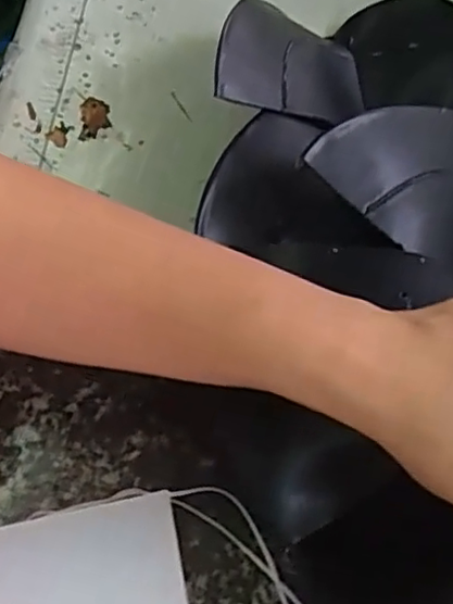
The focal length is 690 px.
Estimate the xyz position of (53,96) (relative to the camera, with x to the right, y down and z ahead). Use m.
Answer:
(-0.108, -0.129, 0.434)

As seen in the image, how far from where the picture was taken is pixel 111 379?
1.066 ft

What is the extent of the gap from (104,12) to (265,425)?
32.1cm

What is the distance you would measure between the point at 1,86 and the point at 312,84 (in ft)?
0.642

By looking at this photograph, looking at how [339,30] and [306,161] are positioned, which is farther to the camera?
[339,30]

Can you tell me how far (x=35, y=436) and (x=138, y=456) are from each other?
48mm

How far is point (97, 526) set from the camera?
0.272m

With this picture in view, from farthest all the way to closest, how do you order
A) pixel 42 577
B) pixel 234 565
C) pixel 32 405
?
pixel 32 405 > pixel 234 565 > pixel 42 577

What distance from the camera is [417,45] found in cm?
43.0

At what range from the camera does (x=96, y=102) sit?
1.412 feet

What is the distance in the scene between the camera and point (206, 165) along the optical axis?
41.3 centimetres

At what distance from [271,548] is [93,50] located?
13.13 inches

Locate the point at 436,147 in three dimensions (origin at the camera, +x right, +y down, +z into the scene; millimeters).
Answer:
(100, -74, 323)

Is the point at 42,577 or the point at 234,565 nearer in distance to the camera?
the point at 42,577

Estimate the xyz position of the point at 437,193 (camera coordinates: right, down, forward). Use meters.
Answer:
(0.100, -0.051, 0.321)

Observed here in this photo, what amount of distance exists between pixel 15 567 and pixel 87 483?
51mm

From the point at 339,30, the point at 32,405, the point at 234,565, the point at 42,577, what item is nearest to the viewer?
the point at 42,577

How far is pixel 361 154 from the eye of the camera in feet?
1.009

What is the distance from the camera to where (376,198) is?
307 mm

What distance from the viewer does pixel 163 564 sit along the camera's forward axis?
0.264m

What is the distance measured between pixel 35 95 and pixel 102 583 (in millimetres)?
299

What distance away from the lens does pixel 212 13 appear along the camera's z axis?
479 mm

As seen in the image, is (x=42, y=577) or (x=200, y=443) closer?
(x=42, y=577)
